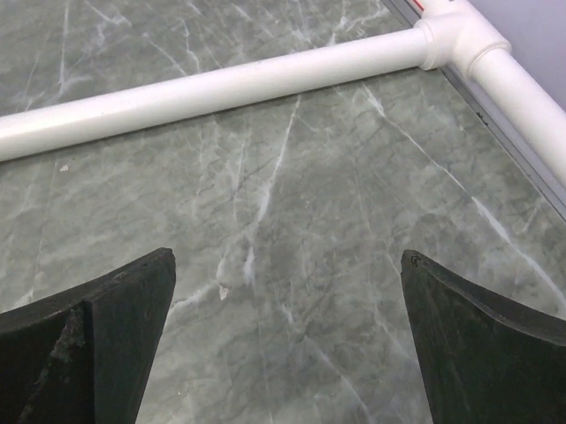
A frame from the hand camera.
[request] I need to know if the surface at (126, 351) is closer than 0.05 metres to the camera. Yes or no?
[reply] No
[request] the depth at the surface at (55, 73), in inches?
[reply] 11.4 inches
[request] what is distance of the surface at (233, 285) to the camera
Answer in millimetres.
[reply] 210 millimetres
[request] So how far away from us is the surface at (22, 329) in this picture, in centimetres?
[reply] 7.4 centimetres
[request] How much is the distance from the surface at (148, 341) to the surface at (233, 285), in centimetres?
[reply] 8.6 centimetres
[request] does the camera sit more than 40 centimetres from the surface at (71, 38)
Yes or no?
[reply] No
